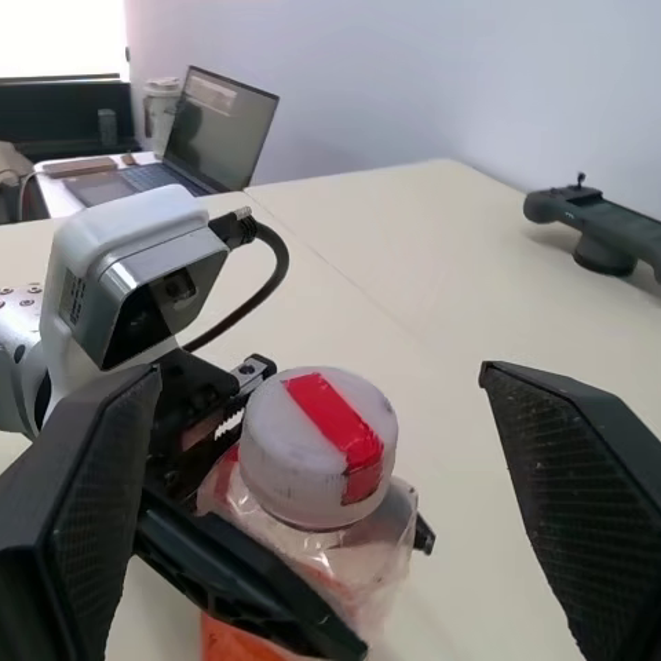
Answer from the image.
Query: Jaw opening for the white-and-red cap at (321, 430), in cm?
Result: Looks like 4 cm.
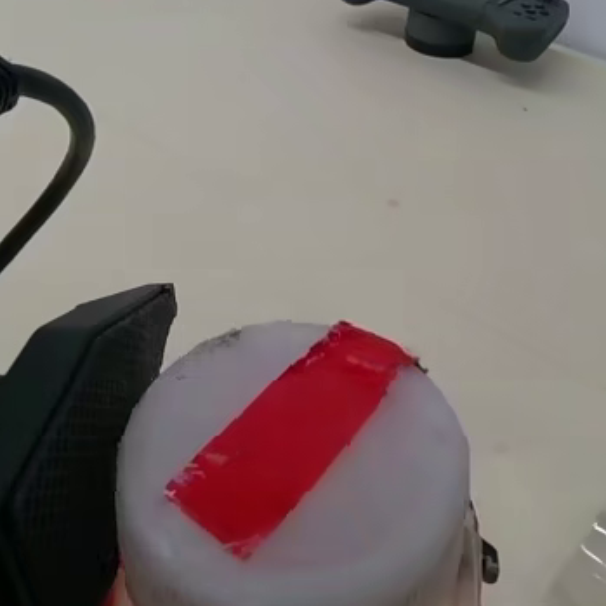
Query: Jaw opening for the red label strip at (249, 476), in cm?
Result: Looks like 1 cm.
